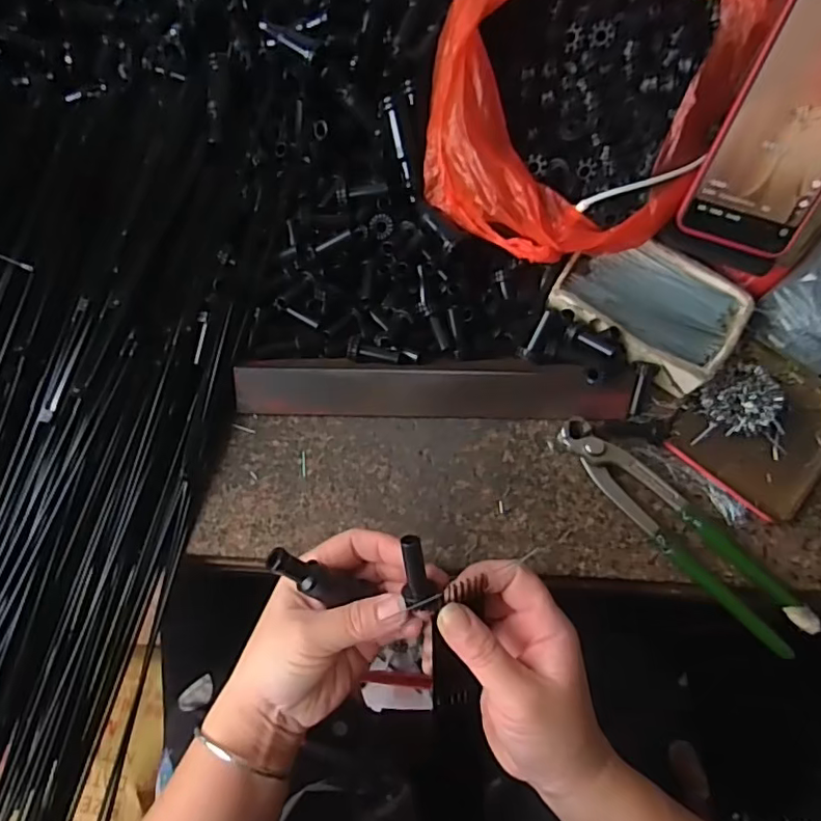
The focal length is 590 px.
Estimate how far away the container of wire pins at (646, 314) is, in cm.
44.0
